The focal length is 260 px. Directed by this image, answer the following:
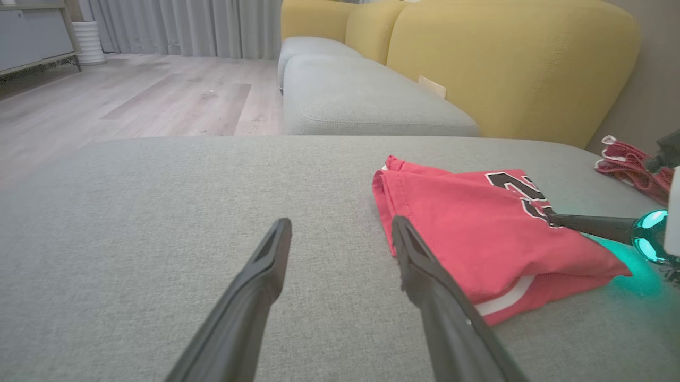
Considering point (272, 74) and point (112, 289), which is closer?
point (112, 289)

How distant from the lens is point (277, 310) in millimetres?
187

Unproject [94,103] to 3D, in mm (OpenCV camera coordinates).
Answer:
(-1512, -610, 1530)

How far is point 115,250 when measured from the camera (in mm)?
213

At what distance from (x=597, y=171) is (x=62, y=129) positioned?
201.1 centimetres

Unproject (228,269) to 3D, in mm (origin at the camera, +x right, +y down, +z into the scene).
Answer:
(-90, 54, 209)

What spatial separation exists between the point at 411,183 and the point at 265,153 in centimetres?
21.7

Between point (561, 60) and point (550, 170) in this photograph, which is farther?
point (561, 60)

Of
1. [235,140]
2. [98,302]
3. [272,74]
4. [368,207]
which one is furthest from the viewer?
[272,74]

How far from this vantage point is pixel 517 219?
0.238 m

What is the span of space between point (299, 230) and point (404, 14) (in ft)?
5.138

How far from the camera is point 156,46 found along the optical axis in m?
3.026

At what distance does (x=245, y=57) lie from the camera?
3279 mm

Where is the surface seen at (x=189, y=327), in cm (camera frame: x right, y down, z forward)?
(-10.2, 8.5, 17.3)

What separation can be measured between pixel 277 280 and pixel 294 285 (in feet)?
0.420

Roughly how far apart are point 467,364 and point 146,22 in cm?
419.4

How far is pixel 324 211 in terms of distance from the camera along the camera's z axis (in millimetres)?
271

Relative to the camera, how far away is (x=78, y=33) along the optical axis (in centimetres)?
218.1

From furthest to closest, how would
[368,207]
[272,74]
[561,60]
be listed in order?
[272,74], [561,60], [368,207]

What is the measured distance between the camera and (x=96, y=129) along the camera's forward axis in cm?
124.3

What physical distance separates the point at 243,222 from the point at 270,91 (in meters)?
2.110

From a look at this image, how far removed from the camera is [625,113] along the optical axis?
2.207ft

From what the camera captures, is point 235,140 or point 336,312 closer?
point 336,312
